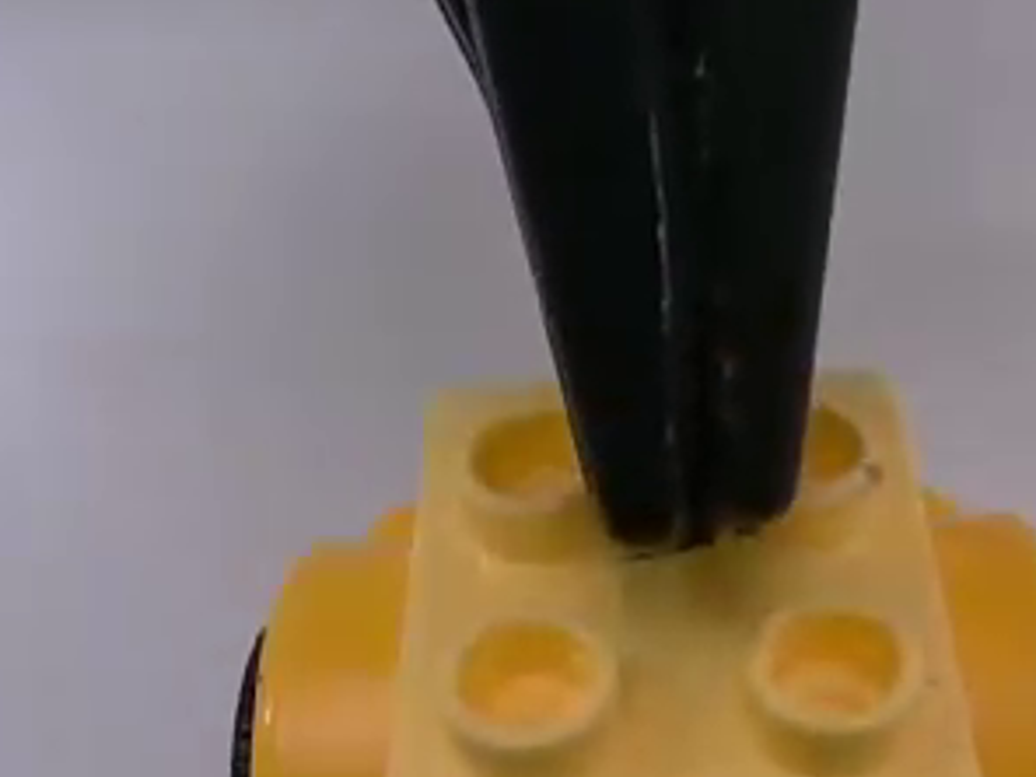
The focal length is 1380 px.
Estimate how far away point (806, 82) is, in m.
0.062
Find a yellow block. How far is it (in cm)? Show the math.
Pixel: (684, 775)
Endpoints: (393, 701), (960, 677)
Size in the image = √((960 - 393)² + (701 - 677)²) = 568 px
True size ≈ 3.1 cm
Depth = focal length · true size / size in the image = 1380 · 3.1 / 568 = 7.5 cm
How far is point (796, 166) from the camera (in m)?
0.064
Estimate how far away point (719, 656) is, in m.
0.078
